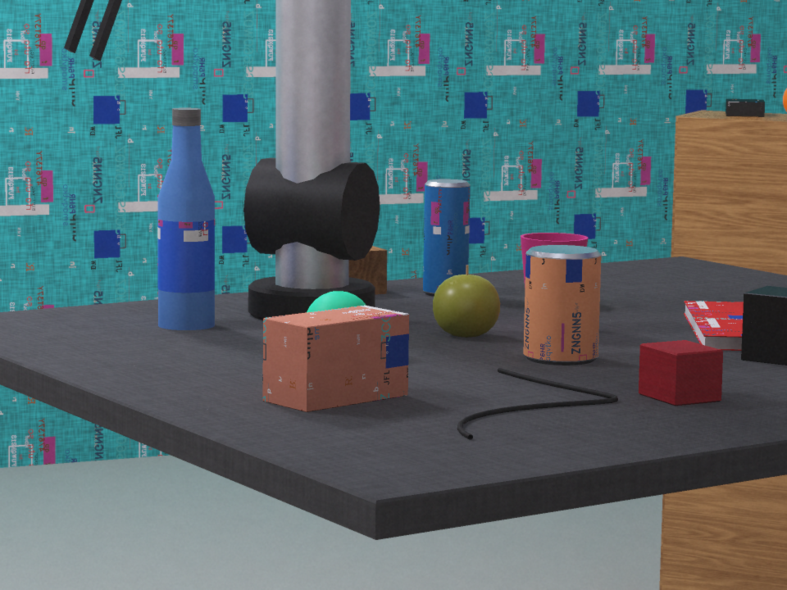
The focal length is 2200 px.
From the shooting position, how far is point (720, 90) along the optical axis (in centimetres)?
613.8

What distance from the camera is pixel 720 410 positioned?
1949 mm

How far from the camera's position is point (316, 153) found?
7.748 ft

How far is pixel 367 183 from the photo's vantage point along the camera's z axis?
240.2 centimetres

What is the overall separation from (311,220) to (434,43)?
137.20 inches

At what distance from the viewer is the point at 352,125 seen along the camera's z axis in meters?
5.733

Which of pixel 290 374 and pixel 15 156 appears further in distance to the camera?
pixel 15 156

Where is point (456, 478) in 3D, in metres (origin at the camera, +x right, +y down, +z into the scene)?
(0.048, 0.140, 1.679)

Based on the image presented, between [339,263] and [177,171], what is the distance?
21.3 cm

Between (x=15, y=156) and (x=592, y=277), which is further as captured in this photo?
(x=15, y=156)

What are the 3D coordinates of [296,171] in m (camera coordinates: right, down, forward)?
(-0.105, -0.133, 2.367)

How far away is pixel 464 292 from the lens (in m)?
2.269

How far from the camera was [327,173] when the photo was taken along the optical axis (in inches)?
93.11

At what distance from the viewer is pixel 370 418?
6.206 feet

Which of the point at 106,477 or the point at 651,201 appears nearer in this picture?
the point at 106,477

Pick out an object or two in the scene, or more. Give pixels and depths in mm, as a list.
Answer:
- box (335, 357): 1926 mm

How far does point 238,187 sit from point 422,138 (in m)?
0.525

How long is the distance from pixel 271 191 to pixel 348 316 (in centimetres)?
44.7
